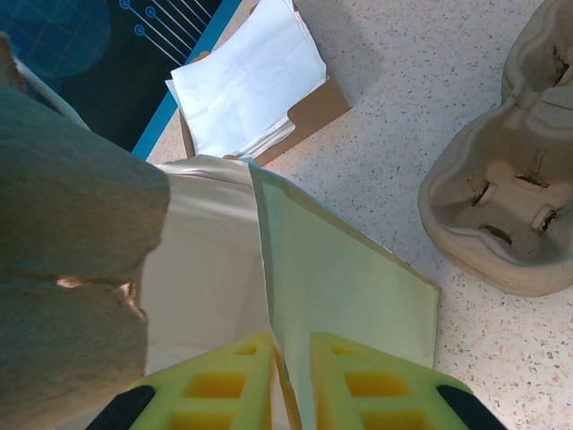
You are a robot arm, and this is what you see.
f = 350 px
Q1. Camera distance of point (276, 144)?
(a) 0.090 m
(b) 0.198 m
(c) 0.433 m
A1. (c)

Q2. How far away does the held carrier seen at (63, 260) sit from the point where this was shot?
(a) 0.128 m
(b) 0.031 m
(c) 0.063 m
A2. (c)

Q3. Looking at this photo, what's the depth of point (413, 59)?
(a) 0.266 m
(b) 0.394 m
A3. (b)

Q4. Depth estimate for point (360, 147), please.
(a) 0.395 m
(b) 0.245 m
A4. (a)

